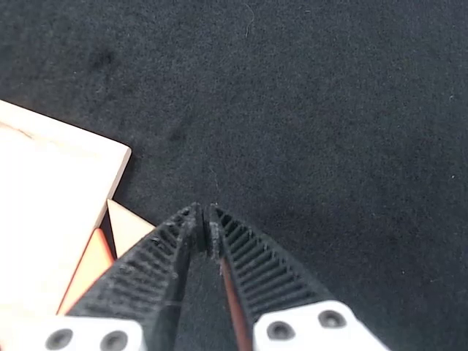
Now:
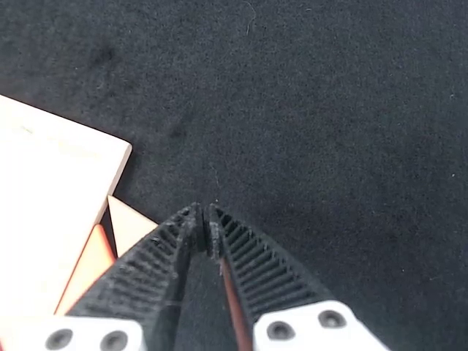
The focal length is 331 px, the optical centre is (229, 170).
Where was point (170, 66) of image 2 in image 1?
[168, 69]
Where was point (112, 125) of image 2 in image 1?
[111, 129]
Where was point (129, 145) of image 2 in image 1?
[129, 148]
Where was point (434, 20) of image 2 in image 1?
[433, 22]
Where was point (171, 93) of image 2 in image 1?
[170, 97]
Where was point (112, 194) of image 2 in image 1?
[112, 198]
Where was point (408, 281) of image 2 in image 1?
[408, 284]
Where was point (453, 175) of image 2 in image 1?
[453, 176]
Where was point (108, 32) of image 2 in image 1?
[107, 36]
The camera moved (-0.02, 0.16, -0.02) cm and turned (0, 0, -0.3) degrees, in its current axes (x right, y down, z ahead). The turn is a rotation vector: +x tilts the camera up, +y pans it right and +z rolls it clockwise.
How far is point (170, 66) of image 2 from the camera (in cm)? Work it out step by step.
Same point in image 1: (168, 69)
Lens distortion: small
Corrected for the turn = (168, 69) rotated by (0, 0, 0.3) degrees = (169, 69)
Shift in y = 69 - 66 = 3 px, too small to triangulate
Depth ~ 18.2 cm
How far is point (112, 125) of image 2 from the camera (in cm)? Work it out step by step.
Same point in image 1: (111, 129)
Lens distortion: small
Corrected for the turn = (111, 129) rotated by (0, 0, 0.3) degrees = (111, 128)
Shift in y = 128 - 125 = 3 px, too small to triangulate
Depth ~ 17.3 cm
